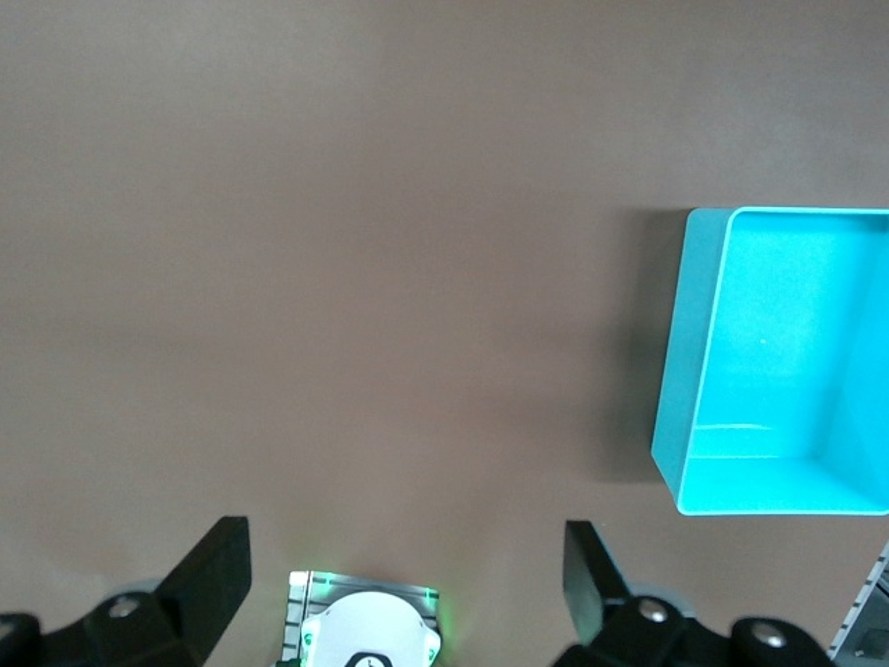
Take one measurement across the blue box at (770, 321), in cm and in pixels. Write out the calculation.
True size ≈ 32.6 cm
Edge pixels: (769, 514), (772, 208)
Size in the image = √((772 − 769)² + (514 − 208)²) = 306 px
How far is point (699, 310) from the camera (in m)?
0.533
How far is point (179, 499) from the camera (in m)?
0.665
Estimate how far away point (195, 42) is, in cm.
50.9
